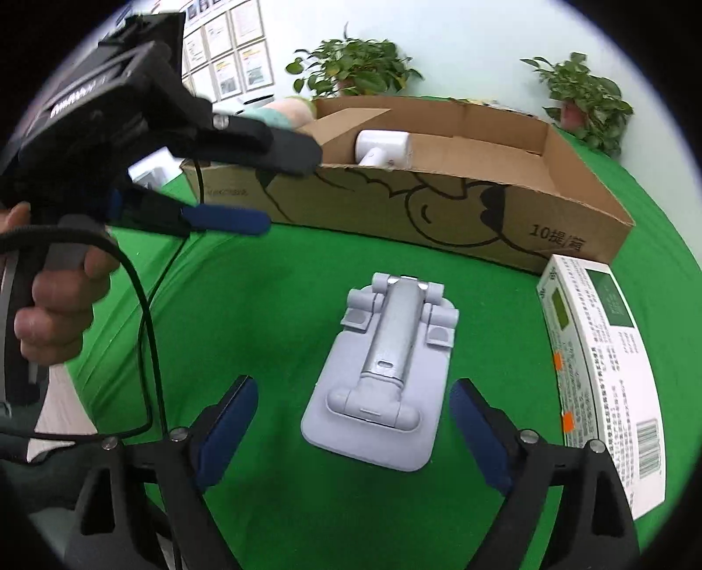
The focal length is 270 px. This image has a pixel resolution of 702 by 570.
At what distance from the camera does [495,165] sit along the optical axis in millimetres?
316

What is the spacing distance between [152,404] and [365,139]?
0.327 metres

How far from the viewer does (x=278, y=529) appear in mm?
98

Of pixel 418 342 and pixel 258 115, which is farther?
pixel 258 115

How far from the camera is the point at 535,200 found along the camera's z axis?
0.453 ft

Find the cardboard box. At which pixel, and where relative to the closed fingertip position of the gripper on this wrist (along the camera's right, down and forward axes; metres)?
(439, 206), offset (0.060, -0.106, 0.048)

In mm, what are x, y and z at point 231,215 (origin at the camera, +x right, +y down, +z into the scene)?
(-78, -57, 155)

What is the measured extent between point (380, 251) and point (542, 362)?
5.91 inches

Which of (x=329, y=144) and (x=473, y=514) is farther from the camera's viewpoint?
(x=329, y=144)

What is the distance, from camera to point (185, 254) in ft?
0.829

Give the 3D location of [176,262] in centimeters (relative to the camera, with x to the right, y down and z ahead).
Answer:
(-19.3, -4.6, 24.7)

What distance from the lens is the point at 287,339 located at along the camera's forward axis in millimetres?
173

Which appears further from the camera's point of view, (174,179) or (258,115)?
(174,179)

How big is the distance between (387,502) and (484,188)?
19.0cm

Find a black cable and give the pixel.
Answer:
(149, 329)

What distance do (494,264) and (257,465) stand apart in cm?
21.9

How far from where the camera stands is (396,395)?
0.120 m

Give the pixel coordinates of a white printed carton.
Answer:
(601,351)

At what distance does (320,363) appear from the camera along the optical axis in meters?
0.159

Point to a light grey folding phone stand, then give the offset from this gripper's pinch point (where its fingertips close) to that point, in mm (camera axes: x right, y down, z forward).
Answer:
(391, 368), offset (17, -6, -3)

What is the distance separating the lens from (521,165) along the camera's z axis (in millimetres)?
318
